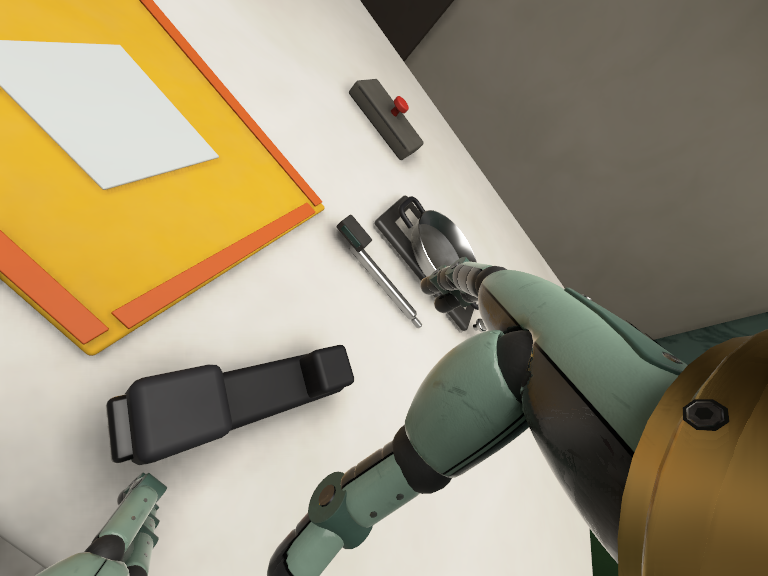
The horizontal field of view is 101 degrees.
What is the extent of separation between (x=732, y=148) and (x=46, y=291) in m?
2.303

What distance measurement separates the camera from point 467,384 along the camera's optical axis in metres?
0.074

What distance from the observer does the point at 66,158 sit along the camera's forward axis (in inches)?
10.74

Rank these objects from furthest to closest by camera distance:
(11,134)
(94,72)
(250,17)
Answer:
(250,17)
(94,72)
(11,134)

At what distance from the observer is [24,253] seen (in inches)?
8.99

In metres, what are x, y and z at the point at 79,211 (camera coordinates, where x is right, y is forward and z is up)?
(-0.253, 0.264, 0.064)

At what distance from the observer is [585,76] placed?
1.525 m

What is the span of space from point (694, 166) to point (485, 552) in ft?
6.583

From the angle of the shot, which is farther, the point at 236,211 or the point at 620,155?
the point at 620,155

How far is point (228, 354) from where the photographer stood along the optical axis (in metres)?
0.304

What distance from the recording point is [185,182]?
337 mm

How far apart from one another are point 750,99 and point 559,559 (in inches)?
77.72

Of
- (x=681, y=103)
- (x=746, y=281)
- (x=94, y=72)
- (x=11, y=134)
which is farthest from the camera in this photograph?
(x=746, y=281)

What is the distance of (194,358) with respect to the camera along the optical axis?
0.929 feet

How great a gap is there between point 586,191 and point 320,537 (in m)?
2.134

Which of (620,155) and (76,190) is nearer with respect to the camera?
(76,190)

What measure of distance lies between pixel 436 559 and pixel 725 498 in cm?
44.5

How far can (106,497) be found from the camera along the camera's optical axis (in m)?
0.215

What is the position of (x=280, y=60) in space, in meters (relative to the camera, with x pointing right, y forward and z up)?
(-0.183, 0.559, 0.401)

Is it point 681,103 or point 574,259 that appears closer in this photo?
point 681,103

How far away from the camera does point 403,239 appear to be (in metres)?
0.555

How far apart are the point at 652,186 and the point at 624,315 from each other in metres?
0.834

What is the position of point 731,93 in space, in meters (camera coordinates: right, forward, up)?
(1.498, 1.365, 0.839)
